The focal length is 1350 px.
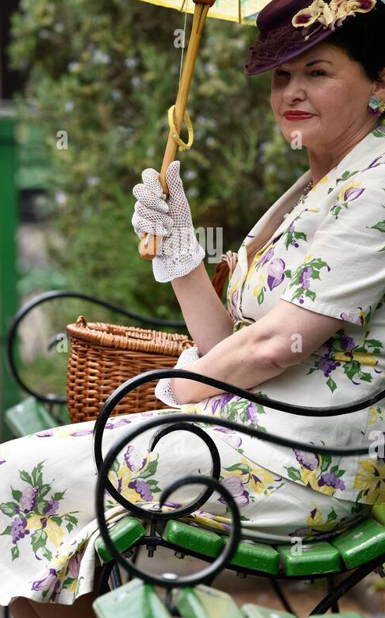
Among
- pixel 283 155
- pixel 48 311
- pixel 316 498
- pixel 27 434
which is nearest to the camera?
pixel 316 498

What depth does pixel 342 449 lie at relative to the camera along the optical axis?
258cm

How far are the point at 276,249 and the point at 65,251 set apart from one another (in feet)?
10.2

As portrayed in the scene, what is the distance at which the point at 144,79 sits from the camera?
210 inches

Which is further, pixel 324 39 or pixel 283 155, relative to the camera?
pixel 283 155

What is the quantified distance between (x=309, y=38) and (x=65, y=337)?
6.31 ft

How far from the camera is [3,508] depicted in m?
2.81

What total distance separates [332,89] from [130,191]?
2.74m

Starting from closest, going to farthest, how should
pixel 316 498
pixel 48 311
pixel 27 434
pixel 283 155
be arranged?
pixel 316 498 → pixel 27 434 → pixel 283 155 → pixel 48 311

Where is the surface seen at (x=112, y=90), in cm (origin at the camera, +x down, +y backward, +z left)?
(-89, -549, 33)

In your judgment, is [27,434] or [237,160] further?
[237,160]

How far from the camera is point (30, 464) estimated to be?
2823mm

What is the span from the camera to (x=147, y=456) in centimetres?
283

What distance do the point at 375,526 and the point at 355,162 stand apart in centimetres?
78

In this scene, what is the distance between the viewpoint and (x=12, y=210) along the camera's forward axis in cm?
620

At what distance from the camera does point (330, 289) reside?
8.95 ft

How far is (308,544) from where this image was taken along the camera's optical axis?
9.39 feet

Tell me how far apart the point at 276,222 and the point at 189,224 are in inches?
9.6

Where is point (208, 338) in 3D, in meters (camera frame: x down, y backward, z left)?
(0.07, -3.13, -0.04)

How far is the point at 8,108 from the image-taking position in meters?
6.16

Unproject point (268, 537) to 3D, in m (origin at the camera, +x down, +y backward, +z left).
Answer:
(0.48, -2.83, -0.16)

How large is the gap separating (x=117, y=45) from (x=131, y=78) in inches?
6.6

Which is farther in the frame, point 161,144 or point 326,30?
point 161,144
